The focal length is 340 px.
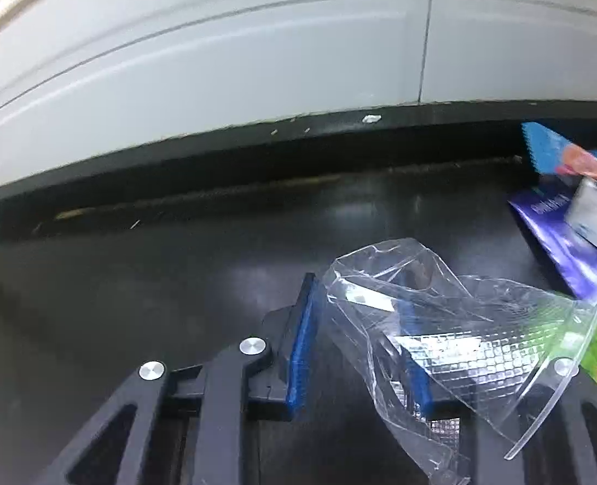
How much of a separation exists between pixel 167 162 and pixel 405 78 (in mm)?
141

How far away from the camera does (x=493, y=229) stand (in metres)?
0.182

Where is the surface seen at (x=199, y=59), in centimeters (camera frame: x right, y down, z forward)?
(-4.9, -8.2, 13.5)

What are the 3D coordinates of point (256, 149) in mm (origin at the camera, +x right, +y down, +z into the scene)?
(-24, -50, 179)

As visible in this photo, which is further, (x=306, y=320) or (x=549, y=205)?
(x=549, y=205)

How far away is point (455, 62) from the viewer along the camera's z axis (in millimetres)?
135

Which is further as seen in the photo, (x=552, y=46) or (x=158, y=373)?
(x=552, y=46)

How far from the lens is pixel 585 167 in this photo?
147 mm

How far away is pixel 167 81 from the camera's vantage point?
145mm

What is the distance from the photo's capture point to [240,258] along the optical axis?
0.675 feet

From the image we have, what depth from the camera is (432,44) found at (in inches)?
5.00

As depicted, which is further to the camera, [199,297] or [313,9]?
[199,297]

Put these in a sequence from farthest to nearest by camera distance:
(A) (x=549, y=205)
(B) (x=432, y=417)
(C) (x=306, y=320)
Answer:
(A) (x=549, y=205) → (C) (x=306, y=320) → (B) (x=432, y=417)

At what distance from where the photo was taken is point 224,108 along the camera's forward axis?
0.162 m

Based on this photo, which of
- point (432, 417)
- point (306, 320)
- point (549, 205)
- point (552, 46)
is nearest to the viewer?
point (432, 417)

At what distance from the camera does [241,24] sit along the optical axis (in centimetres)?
12.1

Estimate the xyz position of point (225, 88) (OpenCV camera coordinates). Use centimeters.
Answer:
(-3.9, -7.4, 15.1)

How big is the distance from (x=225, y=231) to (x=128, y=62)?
11.9 cm

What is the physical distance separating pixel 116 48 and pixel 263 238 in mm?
138

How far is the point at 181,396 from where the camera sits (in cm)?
7.2

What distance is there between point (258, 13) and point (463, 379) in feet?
0.483

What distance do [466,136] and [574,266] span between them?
104 millimetres

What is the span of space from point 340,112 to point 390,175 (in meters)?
0.057
